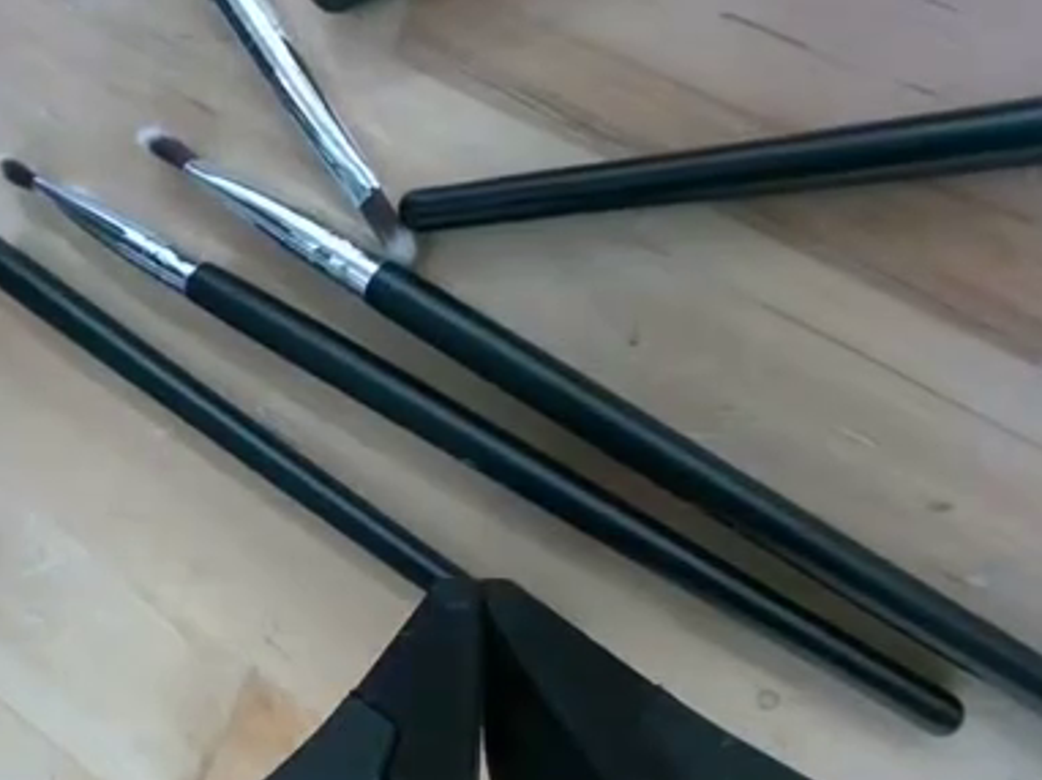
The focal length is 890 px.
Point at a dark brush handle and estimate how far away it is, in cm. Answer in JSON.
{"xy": [9, 265], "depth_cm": 13.4}
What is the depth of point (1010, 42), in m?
0.08
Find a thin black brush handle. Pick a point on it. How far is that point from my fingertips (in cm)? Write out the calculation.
Where the fingertips would meet: at (492, 624), depth ~ 10.9 cm
Thin black brush handle: at (222, 293), depth ~ 11.6 cm
Forward = object depth - fingertip depth = 11.6 - 10.9 = 0.7 cm
Right of the fingertips ~ -3.5 cm
Down from the fingertips ~ -4.2 cm
Distance = sqrt(forward**2 + right**2 + down**2) = sqrt(0.7**2 + (-3.5)**2 + (-4.2)**2) = 5.5 cm
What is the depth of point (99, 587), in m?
0.15
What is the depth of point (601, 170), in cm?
9.2
